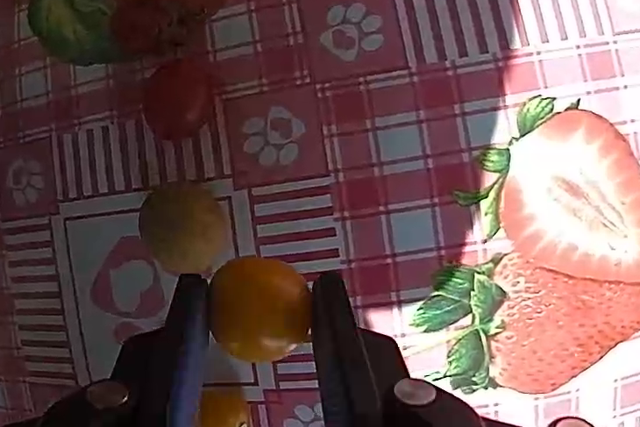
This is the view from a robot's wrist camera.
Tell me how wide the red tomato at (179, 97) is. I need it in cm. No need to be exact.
It measures about 3 cm.

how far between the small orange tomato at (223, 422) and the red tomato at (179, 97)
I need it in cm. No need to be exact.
I get 10 cm.

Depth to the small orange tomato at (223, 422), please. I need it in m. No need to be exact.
Depth: 0.15 m.

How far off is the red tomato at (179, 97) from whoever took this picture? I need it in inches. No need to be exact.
6 in.

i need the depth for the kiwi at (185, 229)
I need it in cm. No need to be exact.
Roughly 15 cm from the viewpoint.

